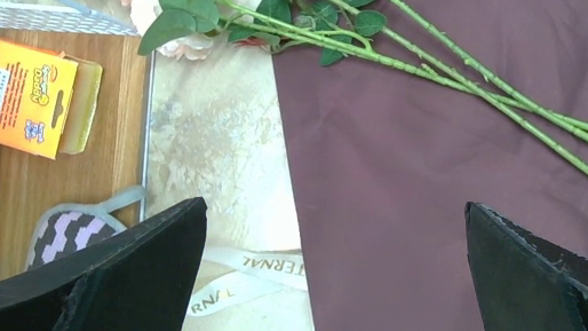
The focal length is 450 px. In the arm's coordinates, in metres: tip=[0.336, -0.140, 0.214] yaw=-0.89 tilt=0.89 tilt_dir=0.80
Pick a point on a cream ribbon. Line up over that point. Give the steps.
Cream ribbon: pixel (249, 276)
Where the gripper would land: (381, 177)
Gap right in the image ~ -0.101 m
Gap up in the image ~ -0.077 m
Image right, in the arm's axes = (cos(yaw), sin(yaw)) = (cos(-0.89), sin(-0.89)) = (0.629, -0.777)
Image up, in the arm's axes = (-sin(yaw), cos(yaw)) = (0.777, 0.629)
Move = gap right * image right + gap up * image up = -0.101 * (0.629, -0.777) + (-0.077) * (0.777, 0.629) = (-0.123, 0.030) m
Target = tip + move = (0.336, -0.140) + (-0.123, 0.030) = (0.213, -0.110) m
Length of the move = sqrt((-0.123)**2 + 0.030**2) = 0.127 m
Lined up before the move (within 0.02 m)? 0.127 >= 0.02, so no
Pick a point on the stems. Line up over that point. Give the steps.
Stems: pixel (443, 42)
Where the gripper would land: (381, 177)
Gap right in the image ~ 0.048 m
Gap up in the image ~ 0.102 m
Image right, in the arm's axes = (cos(yaw), sin(yaw)) = (cos(-0.89), sin(-0.89)) = (0.629, -0.777)
Image up, in the arm's axes = (-sin(yaw), cos(yaw)) = (0.777, 0.629)
Move = gap right * image right + gap up * image up = 0.048 * (0.629, -0.777) + 0.102 * (0.777, 0.629) = (0.109, 0.027) m
Target = tip + move = (0.336, -0.140) + (0.109, 0.027) = (0.445, -0.113) m
Length of the move = sqrt(0.109**2 + 0.027**2) = 0.112 m
Lined up before the move (within 0.02 m)? 0.112 >= 0.02, so no
